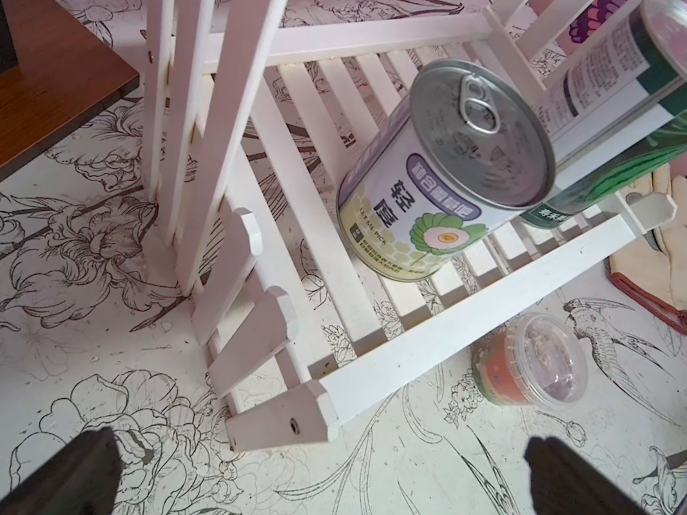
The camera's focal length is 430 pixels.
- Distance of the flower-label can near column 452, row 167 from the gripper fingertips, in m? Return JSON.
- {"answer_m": 0.114}
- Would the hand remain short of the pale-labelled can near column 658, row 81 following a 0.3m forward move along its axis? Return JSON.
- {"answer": false}
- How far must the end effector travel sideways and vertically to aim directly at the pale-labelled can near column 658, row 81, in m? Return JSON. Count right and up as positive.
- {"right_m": 0.158, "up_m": 0.047}
